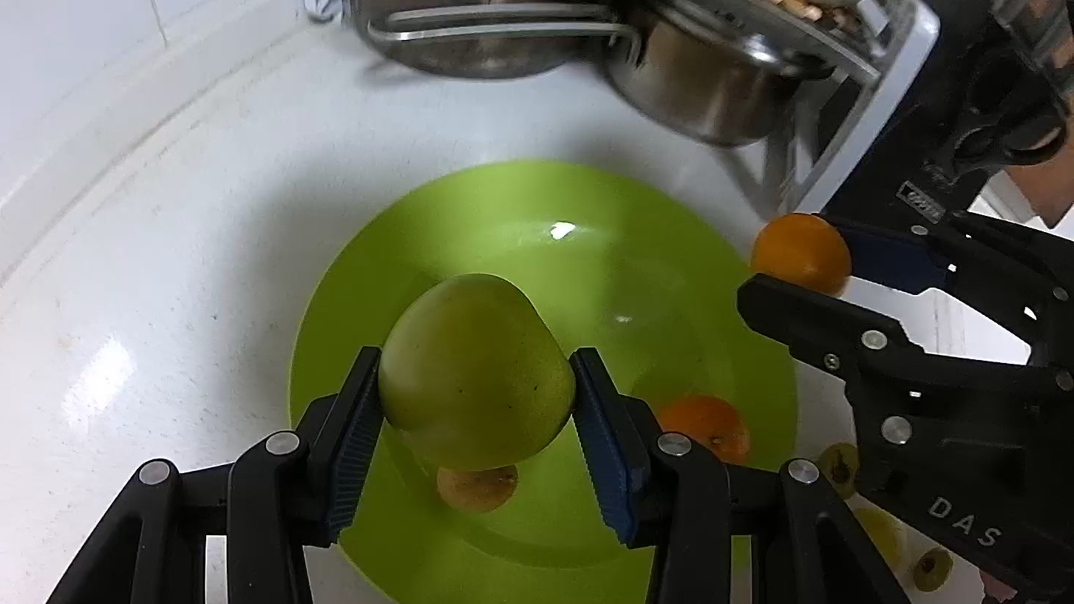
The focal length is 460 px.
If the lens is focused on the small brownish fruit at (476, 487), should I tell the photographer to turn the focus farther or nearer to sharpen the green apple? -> nearer
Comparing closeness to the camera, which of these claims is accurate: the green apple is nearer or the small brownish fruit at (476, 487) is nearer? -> the green apple is nearer
